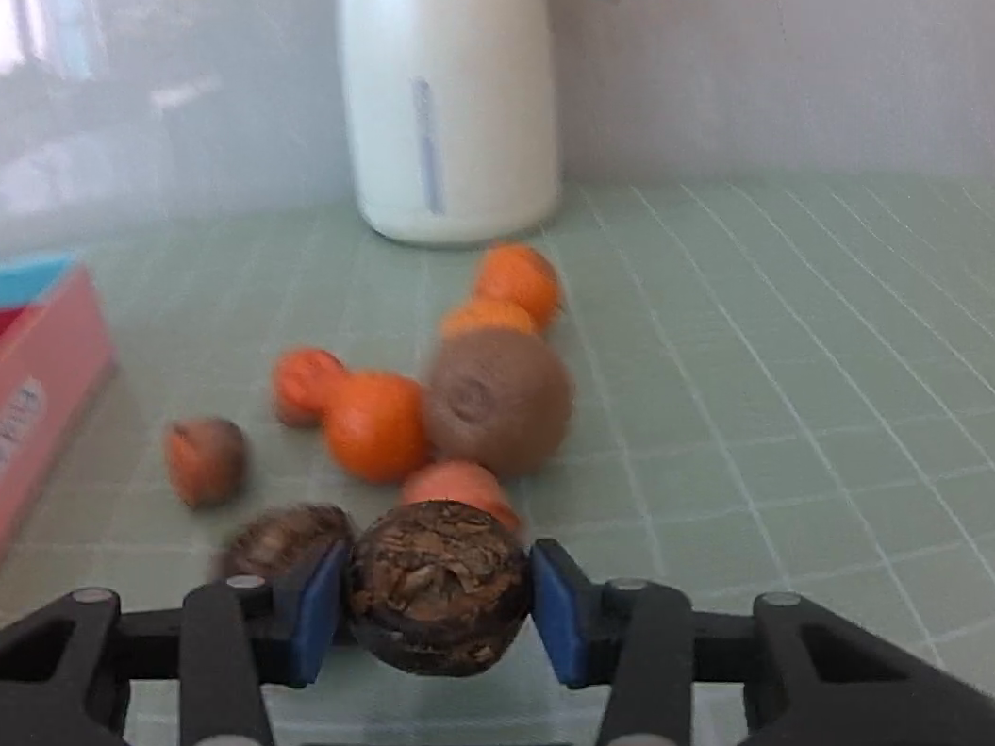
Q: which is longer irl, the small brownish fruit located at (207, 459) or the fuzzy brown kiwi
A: fuzzy brown kiwi
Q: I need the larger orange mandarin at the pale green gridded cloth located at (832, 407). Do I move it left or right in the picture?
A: right
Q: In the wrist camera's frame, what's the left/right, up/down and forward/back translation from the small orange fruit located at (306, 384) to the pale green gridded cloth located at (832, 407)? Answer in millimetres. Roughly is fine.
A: right 209, down 9, back 18
